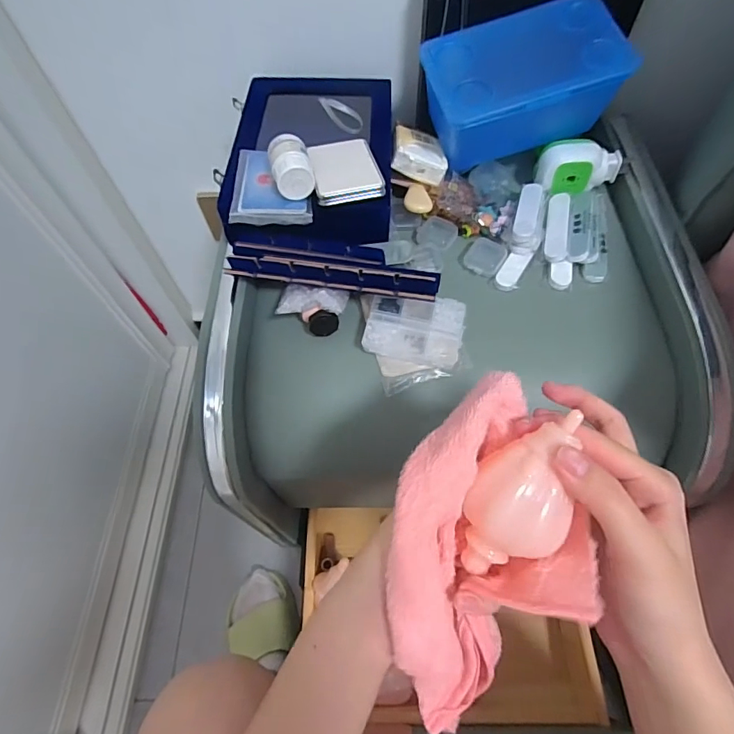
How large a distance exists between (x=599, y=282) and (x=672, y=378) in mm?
105

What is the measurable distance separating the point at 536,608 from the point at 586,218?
0.374m

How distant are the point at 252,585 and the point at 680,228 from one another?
736mm

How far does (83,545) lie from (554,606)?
0.704m

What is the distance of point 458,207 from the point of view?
427 mm

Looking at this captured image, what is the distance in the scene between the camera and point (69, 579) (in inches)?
24.87

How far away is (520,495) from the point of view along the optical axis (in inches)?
8.03

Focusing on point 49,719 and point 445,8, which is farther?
point 49,719

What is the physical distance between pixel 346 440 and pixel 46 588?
0.508m

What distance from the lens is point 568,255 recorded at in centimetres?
41.9

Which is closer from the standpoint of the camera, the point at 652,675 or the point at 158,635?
the point at 652,675

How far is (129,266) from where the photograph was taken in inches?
28.20

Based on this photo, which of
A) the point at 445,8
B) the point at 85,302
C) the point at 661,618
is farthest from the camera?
the point at 85,302

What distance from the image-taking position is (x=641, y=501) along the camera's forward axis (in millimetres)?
217

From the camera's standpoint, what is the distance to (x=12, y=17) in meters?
0.450

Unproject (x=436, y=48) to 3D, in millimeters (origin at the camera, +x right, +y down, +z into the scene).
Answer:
(63, -289, 406)

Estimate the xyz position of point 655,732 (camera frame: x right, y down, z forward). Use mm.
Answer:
(137, 174, 212)

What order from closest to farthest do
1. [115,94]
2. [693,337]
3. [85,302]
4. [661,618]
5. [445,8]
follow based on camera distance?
1. [661,618]
2. [693,337]
3. [445,8]
4. [115,94]
5. [85,302]

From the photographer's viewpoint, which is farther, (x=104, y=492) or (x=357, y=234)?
(x=104, y=492)

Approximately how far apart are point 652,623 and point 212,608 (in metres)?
0.716

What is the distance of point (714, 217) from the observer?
0.404 m

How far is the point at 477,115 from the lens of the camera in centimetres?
39.1

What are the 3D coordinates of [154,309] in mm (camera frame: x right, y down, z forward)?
(-383, -103, 800)
